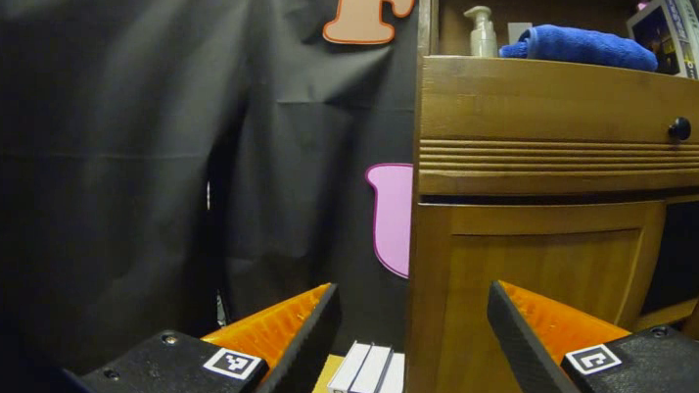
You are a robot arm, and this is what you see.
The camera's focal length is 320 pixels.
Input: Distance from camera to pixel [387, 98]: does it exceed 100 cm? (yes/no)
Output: No
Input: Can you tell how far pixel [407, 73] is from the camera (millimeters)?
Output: 598 mm
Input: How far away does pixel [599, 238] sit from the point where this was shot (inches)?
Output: 9.0 in
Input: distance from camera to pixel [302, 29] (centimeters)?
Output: 63.2 cm
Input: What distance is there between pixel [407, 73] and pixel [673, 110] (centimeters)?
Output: 51.4 cm
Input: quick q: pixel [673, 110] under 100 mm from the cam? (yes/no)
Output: No
